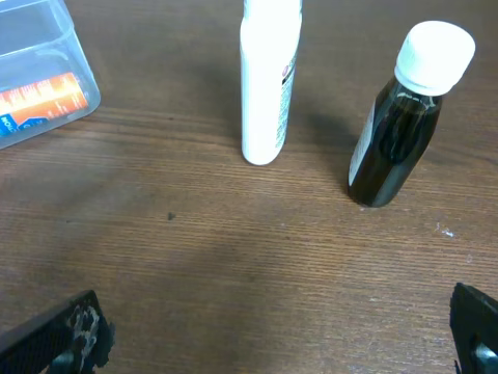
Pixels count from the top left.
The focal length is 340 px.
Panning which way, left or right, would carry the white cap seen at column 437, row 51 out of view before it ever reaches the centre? Left.
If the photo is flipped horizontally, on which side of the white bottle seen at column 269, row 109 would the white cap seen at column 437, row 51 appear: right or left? Left.
